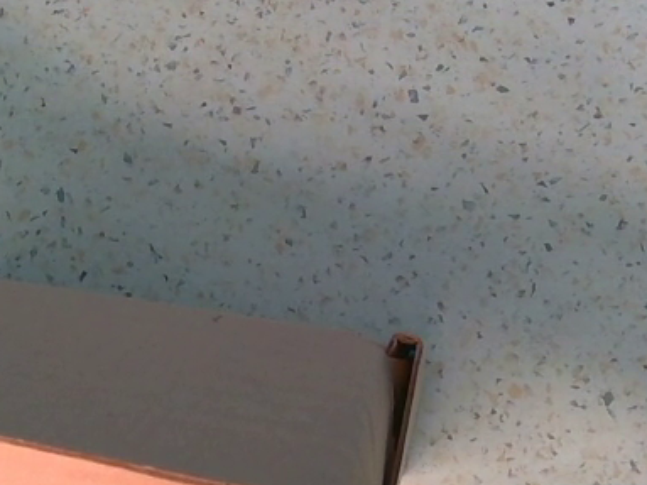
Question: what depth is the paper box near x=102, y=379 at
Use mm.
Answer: ~99 millimetres

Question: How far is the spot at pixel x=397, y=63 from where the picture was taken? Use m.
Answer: ~0.219 metres

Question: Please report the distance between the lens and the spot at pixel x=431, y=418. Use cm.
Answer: ~19.8 centimetres

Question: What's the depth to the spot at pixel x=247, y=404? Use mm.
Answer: ~92 millimetres

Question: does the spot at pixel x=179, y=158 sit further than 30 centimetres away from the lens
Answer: No

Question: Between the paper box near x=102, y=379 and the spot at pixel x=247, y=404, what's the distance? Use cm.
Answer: ~2.4 centimetres

